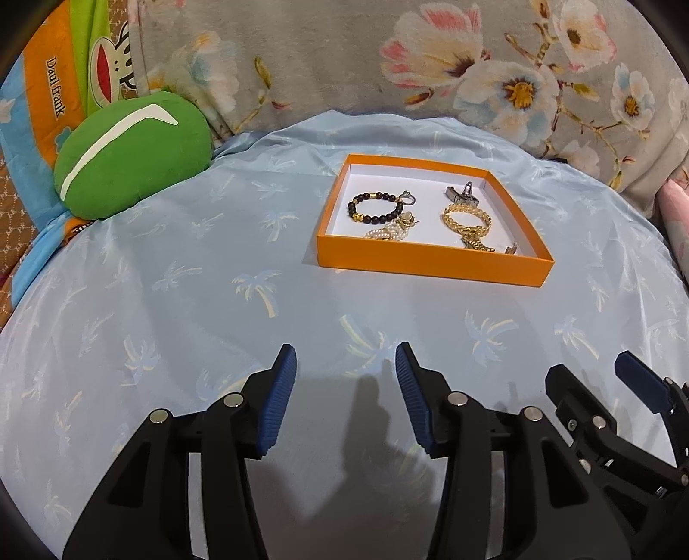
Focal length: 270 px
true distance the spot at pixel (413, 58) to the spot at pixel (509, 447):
503 millimetres
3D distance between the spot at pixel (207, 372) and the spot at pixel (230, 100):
517 millimetres
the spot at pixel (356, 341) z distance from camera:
164 millimetres
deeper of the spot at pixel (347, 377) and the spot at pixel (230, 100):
the spot at pixel (230, 100)
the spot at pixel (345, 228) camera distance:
257 millimetres
